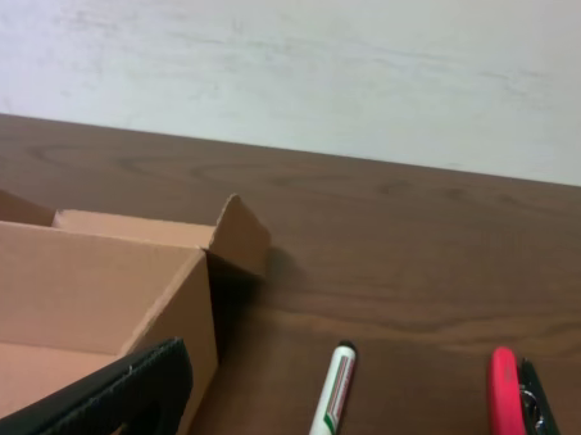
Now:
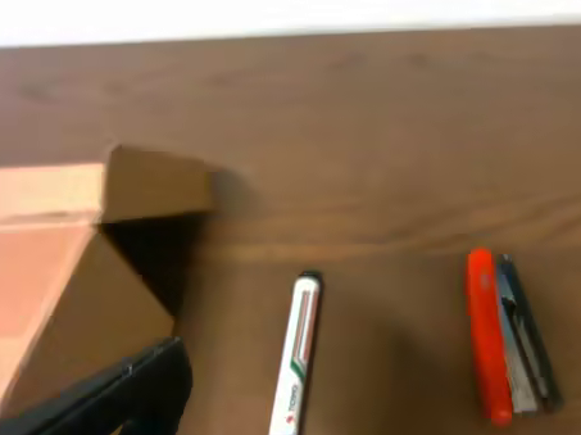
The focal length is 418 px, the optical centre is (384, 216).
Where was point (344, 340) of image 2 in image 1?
[370, 410]
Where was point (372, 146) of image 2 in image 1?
[409, 253]
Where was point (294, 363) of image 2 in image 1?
[327, 418]
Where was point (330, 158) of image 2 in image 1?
[372, 255]
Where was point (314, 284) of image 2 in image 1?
[352, 353]
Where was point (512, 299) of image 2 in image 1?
[533, 396]
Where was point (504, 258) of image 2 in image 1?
[525, 360]
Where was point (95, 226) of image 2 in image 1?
[204, 250]
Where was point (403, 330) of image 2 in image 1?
[426, 411]
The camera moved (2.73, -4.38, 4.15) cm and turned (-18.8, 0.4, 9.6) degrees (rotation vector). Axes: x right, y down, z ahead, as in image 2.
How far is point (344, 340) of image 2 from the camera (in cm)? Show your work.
Same point in image 1: (370, 410)
Lens distortion: small
Without the rotation = (370, 410) rotated by (18.8, -0.4, -9.6) degrees = (387, 261)
Parallax in y = 261 - 340 = -79 px
Pixels from centre = 261 - 216 = 45 px
Depth = (focal length * move down - pixels from centre * move ahead) / parallax = (418 * (-4.38) - 45 * 4.15) / (-79) = (-1830.84 - 186.75) / (-79) = -2017.59 / (-79) = 25.5 cm
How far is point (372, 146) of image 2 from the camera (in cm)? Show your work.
Same point in image 1: (409, 253)
Lens distortion: small
Without the rotation = (409, 253) rotated by (18.8, -0.4, -9.6) degrees = (401, 110)
Parallax in y = 110 - 146 = -36 px
Pixels from centre = 110 - 216 = -106 px
Depth = (focal length * move down - pixels from centre * move ahead) / parallax = (418 * (-4.38) - (-106) * 4.15) / (-36) = (-1830.84 - (-439.9)) / (-36) = -1390.94 / (-36) = 38.6 cm
